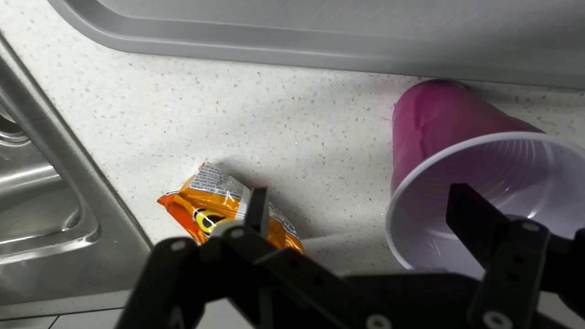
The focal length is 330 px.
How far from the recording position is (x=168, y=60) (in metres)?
0.248

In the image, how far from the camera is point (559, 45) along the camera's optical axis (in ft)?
0.698

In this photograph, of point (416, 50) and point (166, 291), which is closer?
point (166, 291)

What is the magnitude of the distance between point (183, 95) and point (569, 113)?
0.932ft

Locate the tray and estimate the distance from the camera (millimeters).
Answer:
(297, 50), 220 millimeters

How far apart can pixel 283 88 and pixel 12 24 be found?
206 millimetres

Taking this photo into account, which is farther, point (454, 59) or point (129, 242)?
point (129, 242)

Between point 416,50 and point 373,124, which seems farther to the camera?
point 373,124

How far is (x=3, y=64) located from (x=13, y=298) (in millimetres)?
352

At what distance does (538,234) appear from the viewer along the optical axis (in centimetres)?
10.5

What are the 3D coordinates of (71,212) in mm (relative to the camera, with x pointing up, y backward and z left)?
(-56, -358, 240)

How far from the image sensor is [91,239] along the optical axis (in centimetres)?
36.5

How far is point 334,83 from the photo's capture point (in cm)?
24.4

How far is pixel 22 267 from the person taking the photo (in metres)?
0.407

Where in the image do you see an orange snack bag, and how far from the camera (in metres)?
(215, 205), 0.252 metres

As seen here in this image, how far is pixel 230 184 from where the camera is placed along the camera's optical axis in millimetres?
262

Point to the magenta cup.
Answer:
[429,120]

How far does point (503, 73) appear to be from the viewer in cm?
21.5

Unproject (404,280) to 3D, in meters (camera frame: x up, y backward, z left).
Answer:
(-0.033, -0.091, -0.030)

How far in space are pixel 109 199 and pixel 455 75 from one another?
32.4 centimetres
